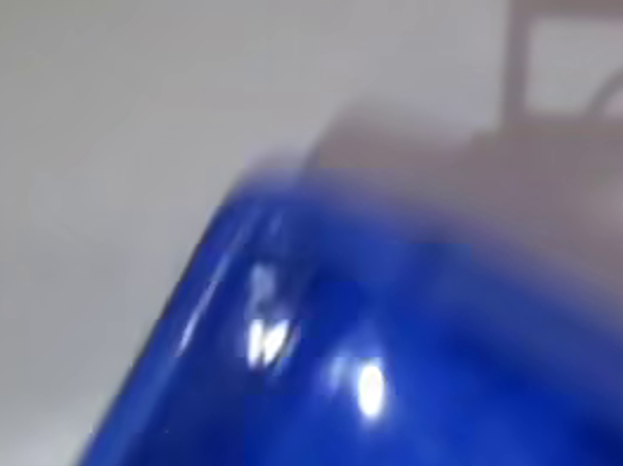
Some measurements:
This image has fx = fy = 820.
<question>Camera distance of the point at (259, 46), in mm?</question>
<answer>219 mm</answer>
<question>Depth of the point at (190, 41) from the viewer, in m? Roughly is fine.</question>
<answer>0.23 m</answer>
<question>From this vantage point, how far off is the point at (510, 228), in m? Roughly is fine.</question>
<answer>0.19 m</answer>
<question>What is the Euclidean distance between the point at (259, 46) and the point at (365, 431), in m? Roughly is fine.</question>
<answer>0.10 m</answer>
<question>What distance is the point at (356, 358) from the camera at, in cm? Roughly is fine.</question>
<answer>20 cm</answer>
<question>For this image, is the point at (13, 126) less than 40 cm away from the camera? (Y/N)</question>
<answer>Y</answer>
